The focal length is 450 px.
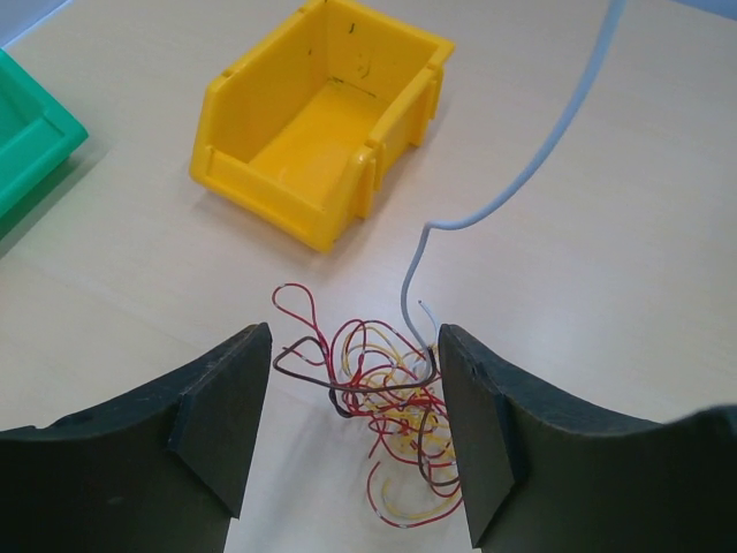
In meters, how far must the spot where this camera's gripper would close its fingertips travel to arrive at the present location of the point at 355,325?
0.159

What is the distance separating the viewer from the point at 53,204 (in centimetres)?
33.5

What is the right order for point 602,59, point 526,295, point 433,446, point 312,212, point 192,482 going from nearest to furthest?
1. point 192,482
2. point 433,446
3. point 312,212
4. point 526,295
5. point 602,59

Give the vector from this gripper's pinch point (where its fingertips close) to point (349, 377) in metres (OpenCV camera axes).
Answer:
(-0.009, 0.045, 0.142)

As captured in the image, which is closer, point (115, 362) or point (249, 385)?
point (249, 385)

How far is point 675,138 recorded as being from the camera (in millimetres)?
416

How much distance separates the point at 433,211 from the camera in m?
0.358

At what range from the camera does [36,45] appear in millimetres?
413

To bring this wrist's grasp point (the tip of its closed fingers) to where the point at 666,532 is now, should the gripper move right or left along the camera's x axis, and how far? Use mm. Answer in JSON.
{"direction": "right", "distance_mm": 34}

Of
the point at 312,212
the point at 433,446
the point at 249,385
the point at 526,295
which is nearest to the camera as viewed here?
the point at 249,385

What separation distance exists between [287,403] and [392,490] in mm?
81

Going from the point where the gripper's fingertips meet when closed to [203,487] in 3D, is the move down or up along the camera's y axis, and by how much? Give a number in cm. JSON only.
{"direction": "down", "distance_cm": 2.7}

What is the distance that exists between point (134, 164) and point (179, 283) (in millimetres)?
120

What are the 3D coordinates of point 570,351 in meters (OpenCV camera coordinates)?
(0.137, 0.048, 0.310)

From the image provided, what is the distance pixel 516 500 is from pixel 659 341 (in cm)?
30.2

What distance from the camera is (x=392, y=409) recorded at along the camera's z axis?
0.278 meters

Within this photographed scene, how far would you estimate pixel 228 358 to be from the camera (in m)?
0.110

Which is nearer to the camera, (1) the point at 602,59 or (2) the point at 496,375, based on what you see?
(2) the point at 496,375

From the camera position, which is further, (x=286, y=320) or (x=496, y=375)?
(x=286, y=320)

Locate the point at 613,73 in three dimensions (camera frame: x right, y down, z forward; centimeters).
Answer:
(24.6, -21.4, 45.4)

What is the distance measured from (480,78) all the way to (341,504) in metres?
0.391

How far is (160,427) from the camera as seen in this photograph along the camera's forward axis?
0.075 meters

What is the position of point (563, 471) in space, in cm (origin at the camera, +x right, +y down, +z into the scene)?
(2.4, 2.4, 5.6)

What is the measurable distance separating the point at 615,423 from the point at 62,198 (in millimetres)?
392

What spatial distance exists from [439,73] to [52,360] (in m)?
0.323

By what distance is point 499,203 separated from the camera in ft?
1.186

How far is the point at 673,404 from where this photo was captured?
298mm
